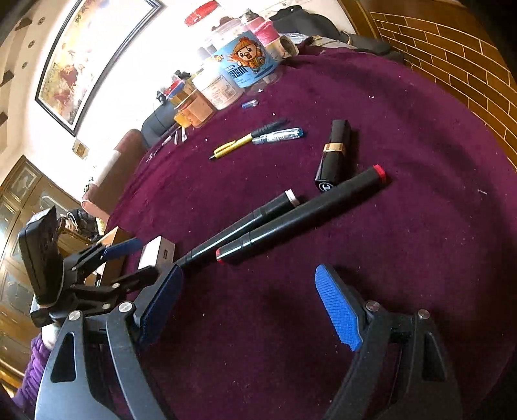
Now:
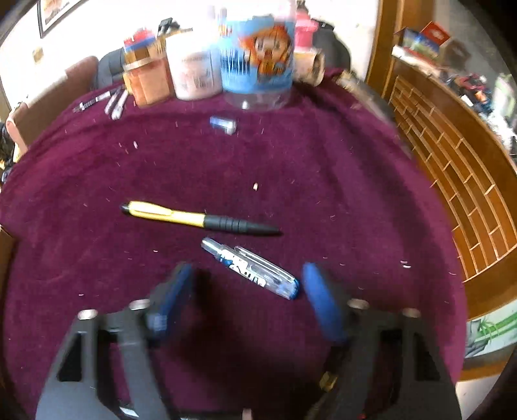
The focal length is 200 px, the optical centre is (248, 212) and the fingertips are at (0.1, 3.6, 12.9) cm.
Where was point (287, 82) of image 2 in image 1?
[272, 64]
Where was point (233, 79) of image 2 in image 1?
[242, 80]
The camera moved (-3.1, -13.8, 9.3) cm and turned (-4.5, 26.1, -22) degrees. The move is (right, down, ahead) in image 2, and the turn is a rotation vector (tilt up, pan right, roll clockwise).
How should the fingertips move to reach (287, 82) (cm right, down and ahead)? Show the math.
Same point in image 1: (272, 64)
Lens distortion: too large to triangulate
Depth by eye: about 21.8 cm
Right of the camera: about 5.2 cm
Down from the camera: about -16.9 cm
From the fingertips = (right, down, depth) - fingertips = (5.2, -16.9, 21.8) - (0.1, 3.6, 12.9) = (5.1, -20.5, 8.9) cm
Between the fingers? no
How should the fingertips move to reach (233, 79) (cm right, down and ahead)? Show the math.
Same point in image 1: (242, 80)
Lens distortion: too large to triangulate
Depth by eye: about 21.1 cm
Right of the camera: about -1.9 cm
Down from the camera: about -16.7 cm
From the fingertips = (right, down, depth) - fingertips = (-1.9, -16.7, 21.1) - (0.1, 3.6, 12.9) = (-2.0, -20.3, 8.2) cm
Between the fingers? no
